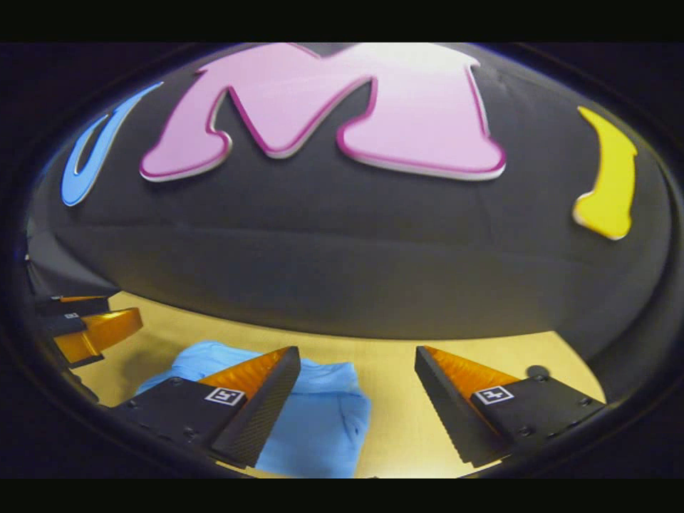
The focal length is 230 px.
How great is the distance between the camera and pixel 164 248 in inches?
10.46

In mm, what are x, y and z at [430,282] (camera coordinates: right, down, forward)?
(106, 35, 255)

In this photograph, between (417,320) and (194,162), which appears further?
(417,320)

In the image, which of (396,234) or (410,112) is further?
(396,234)

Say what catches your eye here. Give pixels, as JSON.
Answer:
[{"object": "shirt", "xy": [322, 427]}]

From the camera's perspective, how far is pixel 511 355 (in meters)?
0.307

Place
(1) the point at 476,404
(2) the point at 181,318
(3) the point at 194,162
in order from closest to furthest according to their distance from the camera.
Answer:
(1) the point at 476,404 < (3) the point at 194,162 < (2) the point at 181,318

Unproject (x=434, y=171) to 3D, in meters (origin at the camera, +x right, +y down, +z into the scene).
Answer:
(0.079, -0.085, 0.174)

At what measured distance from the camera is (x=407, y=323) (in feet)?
1.043

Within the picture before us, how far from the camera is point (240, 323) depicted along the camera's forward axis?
396mm

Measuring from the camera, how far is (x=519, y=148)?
14.3 centimetres

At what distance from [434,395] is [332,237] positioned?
182mm

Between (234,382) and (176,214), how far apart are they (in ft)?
0.830

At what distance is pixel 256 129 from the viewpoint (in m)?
0.165

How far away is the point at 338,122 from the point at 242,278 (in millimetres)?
239

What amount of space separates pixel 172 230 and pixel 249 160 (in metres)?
0.164

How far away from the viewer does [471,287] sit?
0.837 feet

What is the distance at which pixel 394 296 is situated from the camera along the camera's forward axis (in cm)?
27.7
